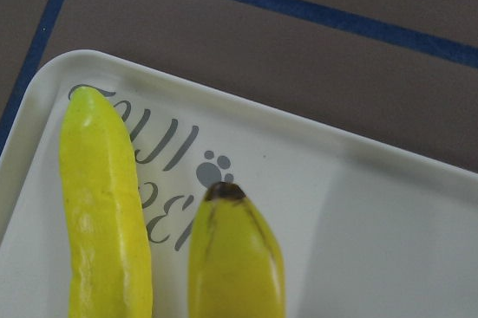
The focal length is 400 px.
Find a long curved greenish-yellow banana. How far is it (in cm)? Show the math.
Location: (111, 288)
Endpoints: (67, 223), (143, 221)
Span in the image = √((143 − 67)² + (223 − 221)²) = 76 px
Physical span ≈ 3.6 cm
Depth = focal length × physical span / span in the image = 400 × 3.6 / 76 = 18.9 cm
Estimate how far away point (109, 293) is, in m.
0.182
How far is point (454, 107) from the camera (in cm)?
19.1
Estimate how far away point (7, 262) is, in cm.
22.4
